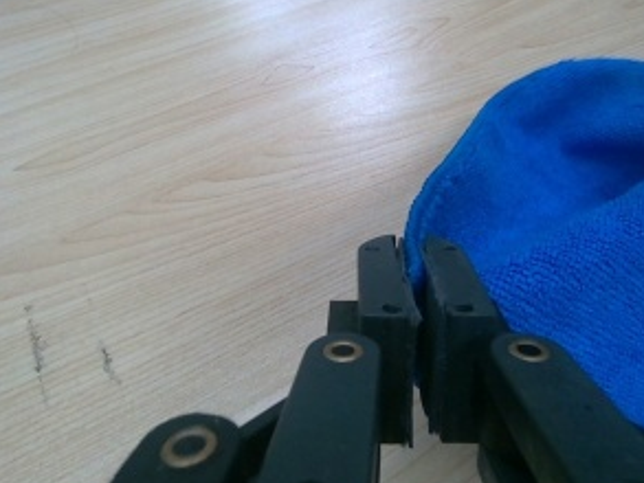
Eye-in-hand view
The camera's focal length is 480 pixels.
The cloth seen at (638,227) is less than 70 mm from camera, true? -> No
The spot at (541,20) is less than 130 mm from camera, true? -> No
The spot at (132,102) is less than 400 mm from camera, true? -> Yes
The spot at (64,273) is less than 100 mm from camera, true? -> No
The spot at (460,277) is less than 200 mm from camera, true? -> Yes
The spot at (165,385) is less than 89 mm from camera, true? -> No
